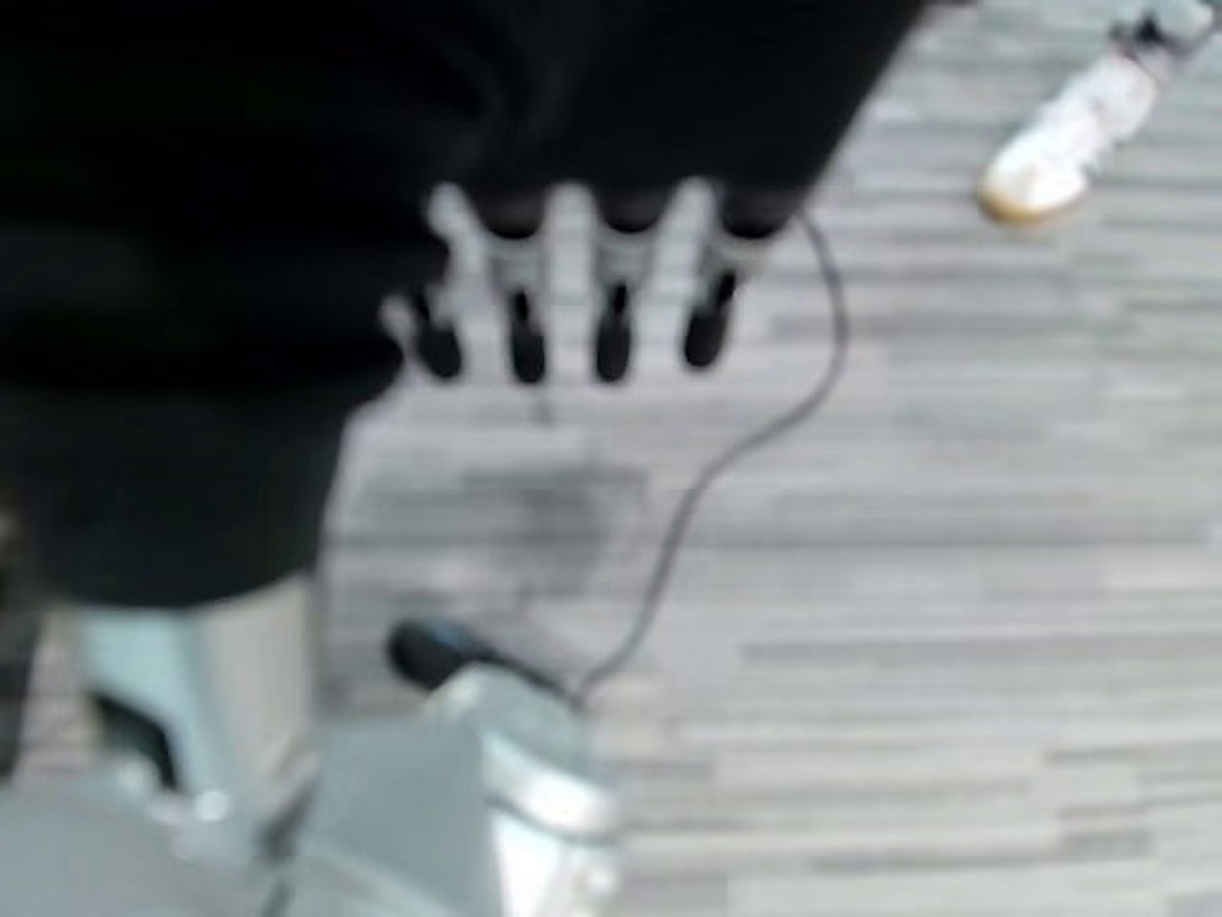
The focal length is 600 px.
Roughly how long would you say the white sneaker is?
About 24.0 cm.
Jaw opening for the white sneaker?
About 10.1 cm.
